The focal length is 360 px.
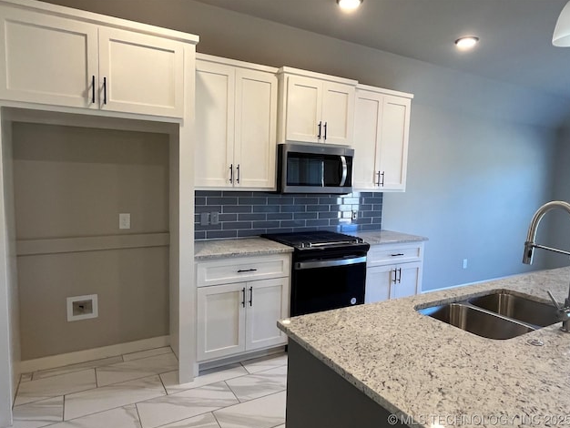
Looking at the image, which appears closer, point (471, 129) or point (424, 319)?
point (424, 319)

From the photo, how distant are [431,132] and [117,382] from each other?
4.00 metres

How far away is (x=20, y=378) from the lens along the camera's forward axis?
2461 mm

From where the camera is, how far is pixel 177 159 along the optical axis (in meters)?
2.48

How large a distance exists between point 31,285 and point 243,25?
2569 mm

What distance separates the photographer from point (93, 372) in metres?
2.59

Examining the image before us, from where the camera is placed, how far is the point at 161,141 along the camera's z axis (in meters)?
2.86

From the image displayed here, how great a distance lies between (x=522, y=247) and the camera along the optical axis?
5.46m

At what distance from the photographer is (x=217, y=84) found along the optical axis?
2.65 meters

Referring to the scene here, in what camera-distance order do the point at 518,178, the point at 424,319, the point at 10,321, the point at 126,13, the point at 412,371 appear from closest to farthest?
the point at 412,371, the point at 424,319, the point at 10,321, the point at 126,13, the point at 518,178

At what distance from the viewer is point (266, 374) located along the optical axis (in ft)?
8.76

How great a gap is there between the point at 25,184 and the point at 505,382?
286 centimetres

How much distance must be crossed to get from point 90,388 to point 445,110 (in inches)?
176

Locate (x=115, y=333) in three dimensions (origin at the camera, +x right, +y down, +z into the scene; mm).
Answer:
(-1344, 947, 2845)

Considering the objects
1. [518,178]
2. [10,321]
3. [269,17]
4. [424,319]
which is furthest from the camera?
[518,178]

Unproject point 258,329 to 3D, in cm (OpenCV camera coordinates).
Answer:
(-21, 89, 277)

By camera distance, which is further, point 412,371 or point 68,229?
point 68,229

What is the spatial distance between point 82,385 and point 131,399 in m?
0.40

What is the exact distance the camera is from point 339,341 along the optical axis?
122 centimetres

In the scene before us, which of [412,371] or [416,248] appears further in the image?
[416,248]

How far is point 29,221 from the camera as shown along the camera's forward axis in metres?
2.48

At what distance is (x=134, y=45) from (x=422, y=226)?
3590mm

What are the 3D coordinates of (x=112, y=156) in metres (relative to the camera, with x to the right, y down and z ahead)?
(-1.30, -0.43, 2.70)
